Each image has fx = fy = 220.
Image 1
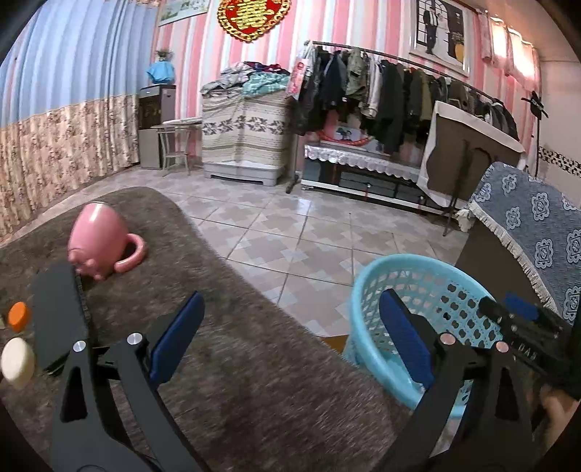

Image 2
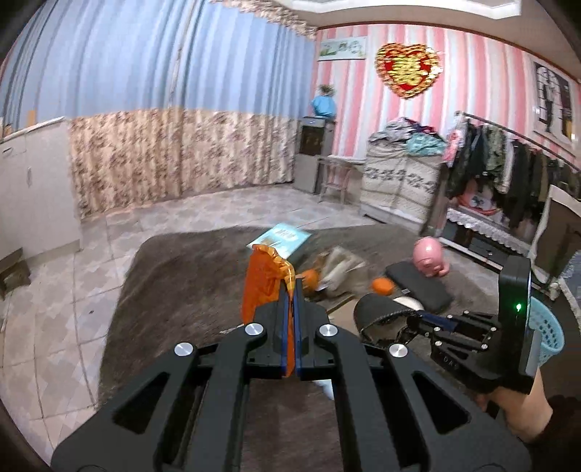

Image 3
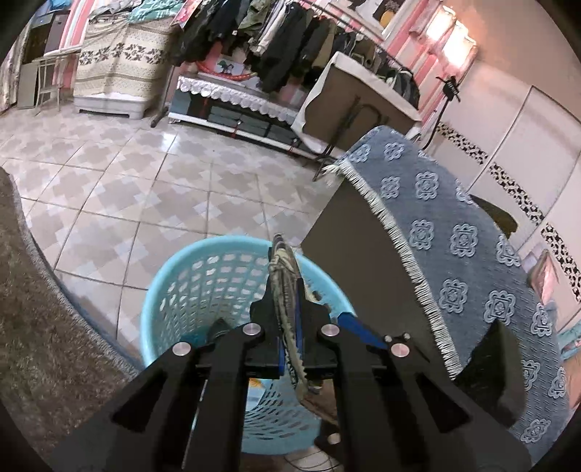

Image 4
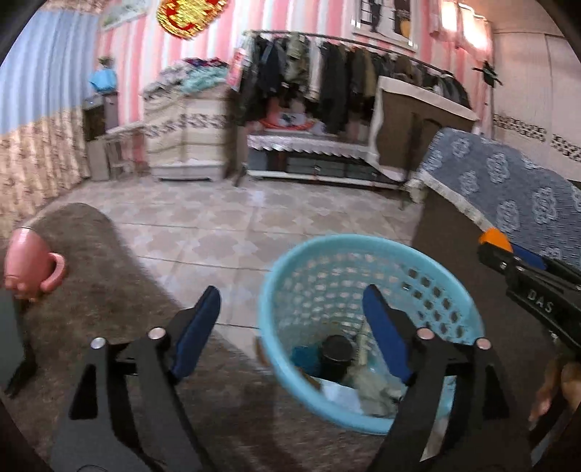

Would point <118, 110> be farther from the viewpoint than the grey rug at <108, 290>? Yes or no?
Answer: yes
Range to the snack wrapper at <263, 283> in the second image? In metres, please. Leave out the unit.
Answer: 0.14
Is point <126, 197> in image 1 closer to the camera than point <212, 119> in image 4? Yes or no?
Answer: yes
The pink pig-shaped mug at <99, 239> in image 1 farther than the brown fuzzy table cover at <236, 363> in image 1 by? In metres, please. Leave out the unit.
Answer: 0.03
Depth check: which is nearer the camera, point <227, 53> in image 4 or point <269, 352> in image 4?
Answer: point <269, 352> in image 4
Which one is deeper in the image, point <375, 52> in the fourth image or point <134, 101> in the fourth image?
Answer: point <134, 101> in the fourth image
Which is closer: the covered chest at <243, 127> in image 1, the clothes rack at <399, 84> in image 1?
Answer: clothes rack
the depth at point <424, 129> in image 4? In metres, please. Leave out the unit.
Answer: 1.40
